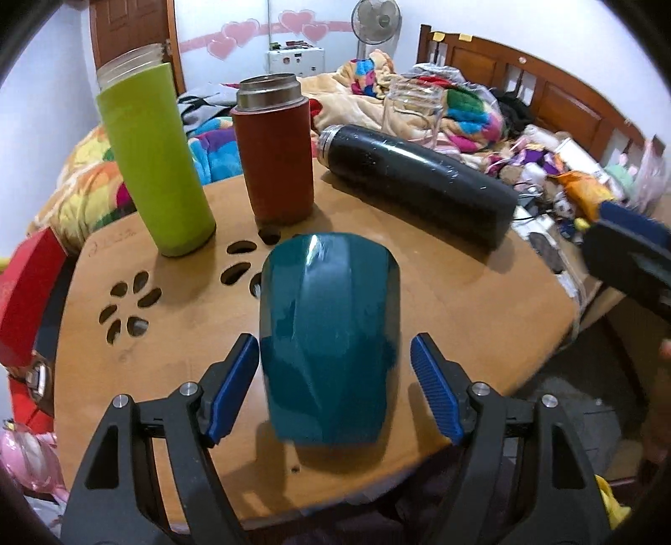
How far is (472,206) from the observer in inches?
7.44

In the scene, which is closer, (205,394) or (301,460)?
(205,394)

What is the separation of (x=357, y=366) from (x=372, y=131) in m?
0.23

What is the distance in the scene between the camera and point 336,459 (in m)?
0.11

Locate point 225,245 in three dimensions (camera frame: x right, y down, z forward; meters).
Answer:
(-0.098, -0.023, 0.214)

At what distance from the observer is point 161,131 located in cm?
12.9

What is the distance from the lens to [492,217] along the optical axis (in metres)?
0.18

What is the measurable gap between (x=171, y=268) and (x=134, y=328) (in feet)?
0.21

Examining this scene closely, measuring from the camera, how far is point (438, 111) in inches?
8.94

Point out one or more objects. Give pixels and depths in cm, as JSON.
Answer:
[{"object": "red-brown flask", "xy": [275, 151], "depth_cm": 17.1}, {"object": "green bottle", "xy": [155, 159], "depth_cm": 13.8}, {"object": "wooden table", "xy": [461, 302], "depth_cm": 18.0}, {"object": "teal cup", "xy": [329, 336], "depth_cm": 9.3}]

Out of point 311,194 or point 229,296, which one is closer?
point 229,296

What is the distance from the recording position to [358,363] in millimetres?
92

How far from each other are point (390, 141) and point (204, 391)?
242 mm

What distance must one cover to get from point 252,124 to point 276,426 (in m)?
0.18

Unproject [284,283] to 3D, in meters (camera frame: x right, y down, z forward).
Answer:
(-0.022, 0.005, 0.107)

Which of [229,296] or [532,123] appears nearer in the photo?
[229,296]

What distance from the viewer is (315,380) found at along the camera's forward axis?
3.46 inches

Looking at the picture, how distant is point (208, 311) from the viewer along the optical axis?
0.17m
